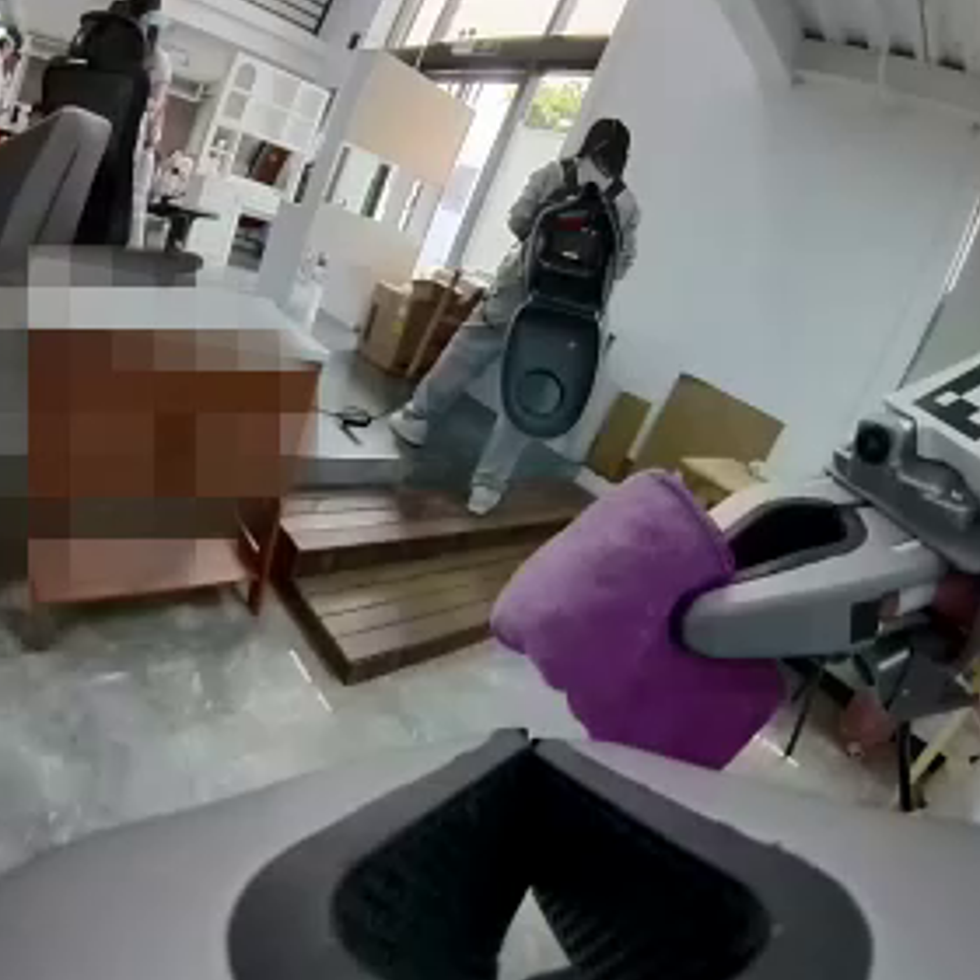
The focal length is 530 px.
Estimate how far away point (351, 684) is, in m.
1.427
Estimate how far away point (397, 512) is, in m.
1.982
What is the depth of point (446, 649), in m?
1.694
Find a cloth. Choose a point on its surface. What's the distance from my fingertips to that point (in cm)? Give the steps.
Where the fingertips would meet: pixel (564, 725), depth ≈ 11.0 cm
Cloth: pixel (614, 610), depth ≈ 19.1 cm
Ahead = object depth − fingertip depth = 19.1 − 11.0 = 8.1 cm
Right of the fingertips ≈ 2.4 cm
Down from the fingertips ≈ -0.6 cm
Straight-line distance = √(ahead² + right² + down²) = √(8.1² + 2.4² + (-0.6)²) = 8.5 cm
